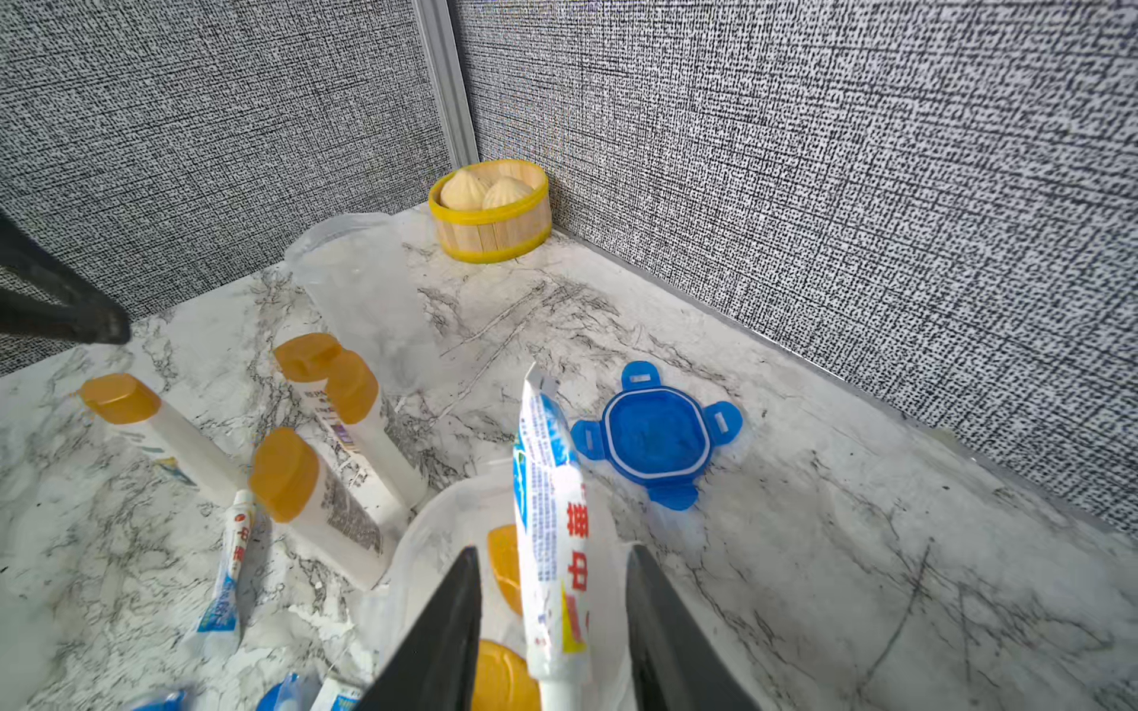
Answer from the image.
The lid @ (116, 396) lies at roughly 24 centimetres from the camera.
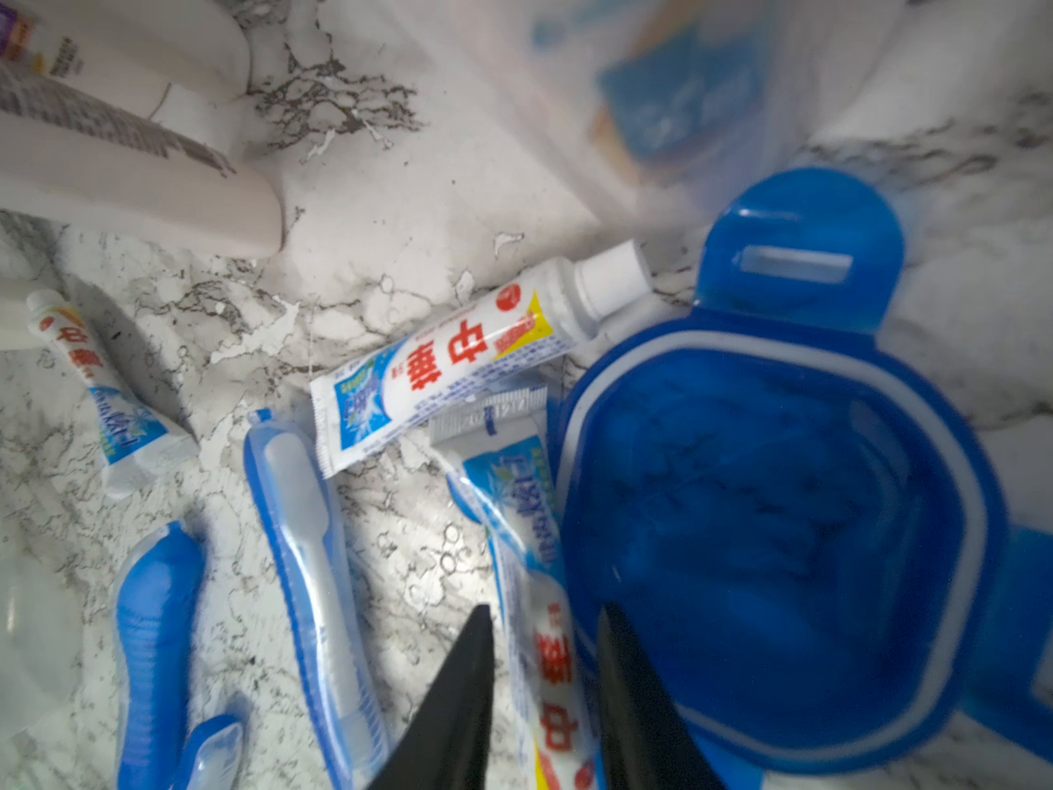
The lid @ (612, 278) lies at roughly 9 centimetres from the camera.
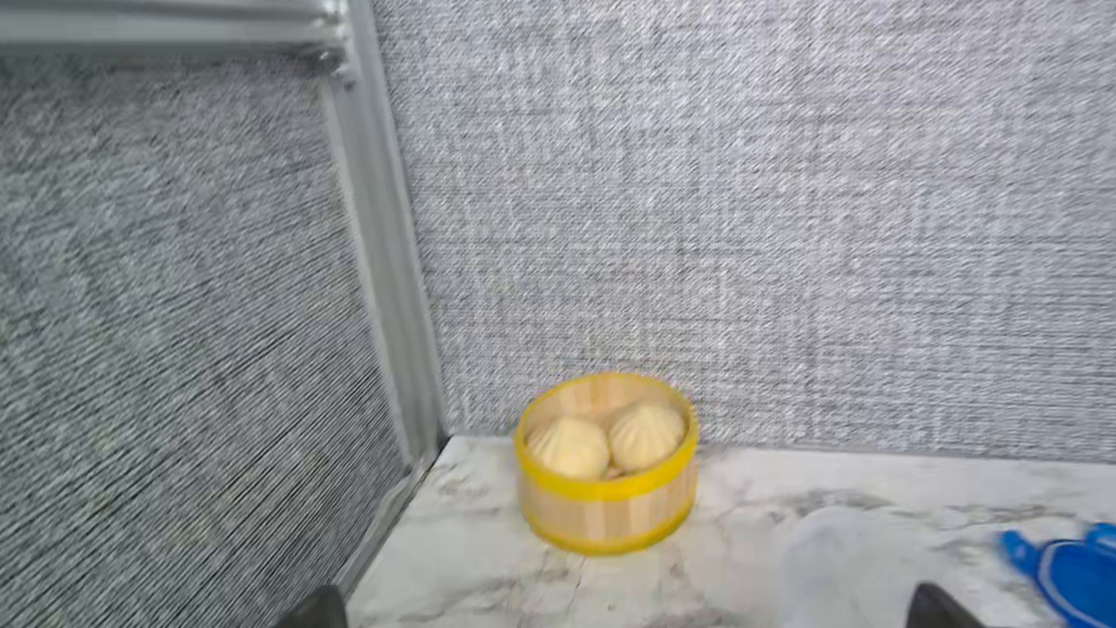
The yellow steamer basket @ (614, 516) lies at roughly 42 centimetres from the camera.
